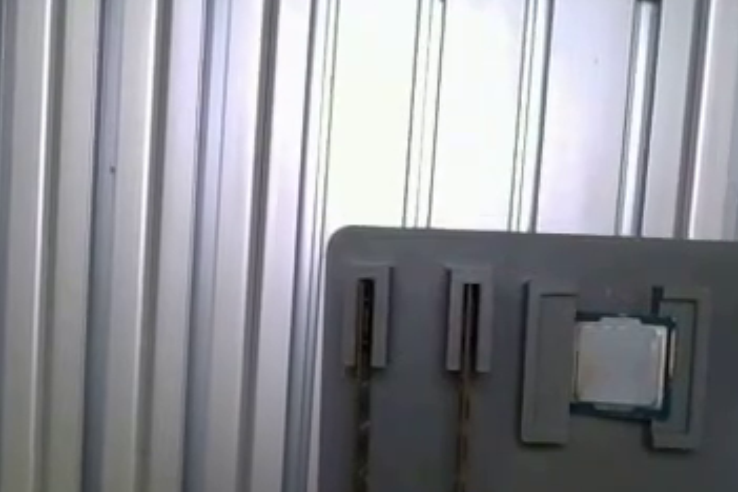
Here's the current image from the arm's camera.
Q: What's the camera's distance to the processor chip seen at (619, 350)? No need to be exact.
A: roughly 29 centimeters
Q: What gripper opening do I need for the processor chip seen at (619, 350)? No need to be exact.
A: roughly 3 centimeters
